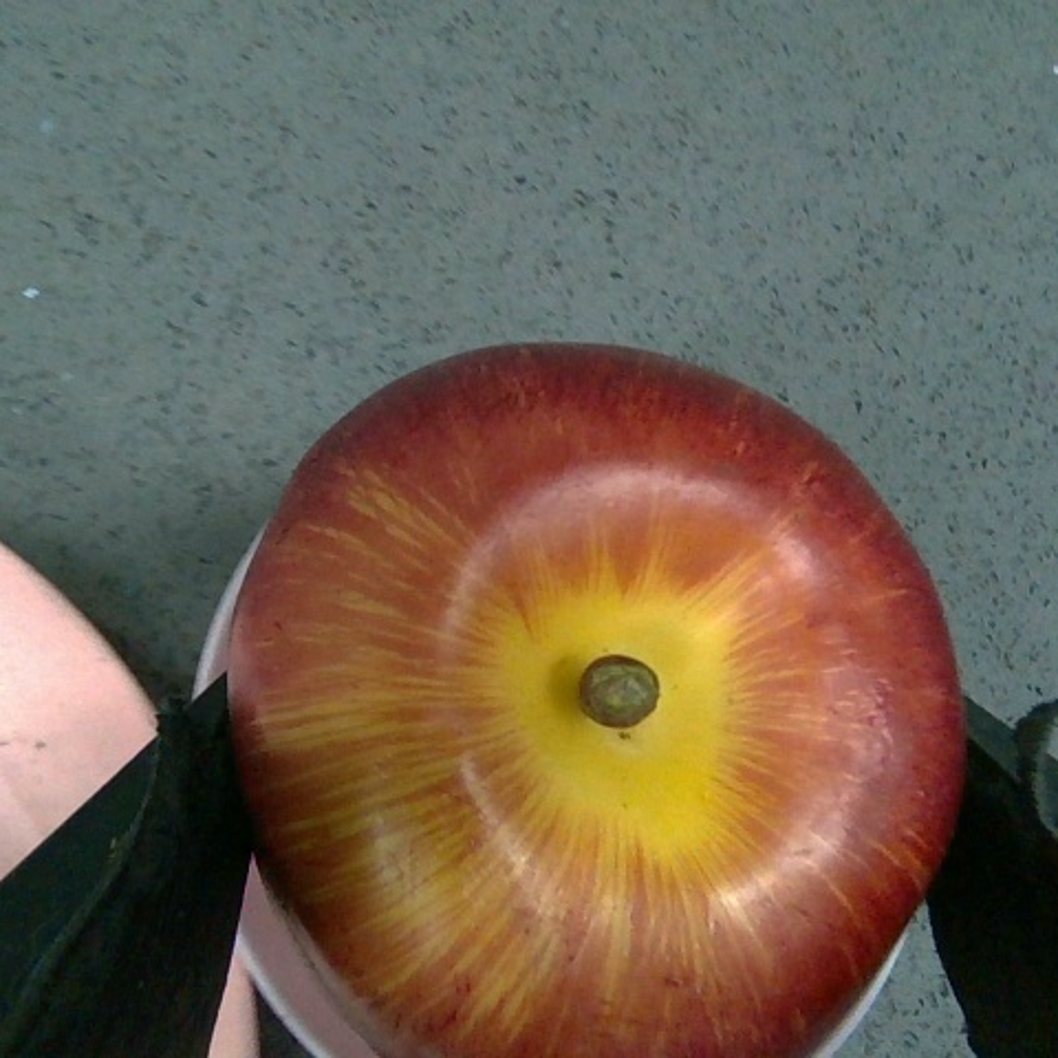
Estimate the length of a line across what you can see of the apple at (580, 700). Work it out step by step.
Actual span ≈ 6.6 cm
Endpoints: (232, 700), (959, 700)
Span in the image = 959 − 232 = 727 px
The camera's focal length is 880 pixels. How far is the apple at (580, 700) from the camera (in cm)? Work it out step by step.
Depth = focal length × actual span / span in the image = 880 × 6.6 / 727 = 8.0 cm
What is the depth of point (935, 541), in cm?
21.3
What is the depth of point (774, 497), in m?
0.080
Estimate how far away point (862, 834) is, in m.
0.074
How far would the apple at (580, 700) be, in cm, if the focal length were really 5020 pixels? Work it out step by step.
Depth = focal length × actual span / span in the image = 5020 × 6.6 / 727 = 45.6 cm
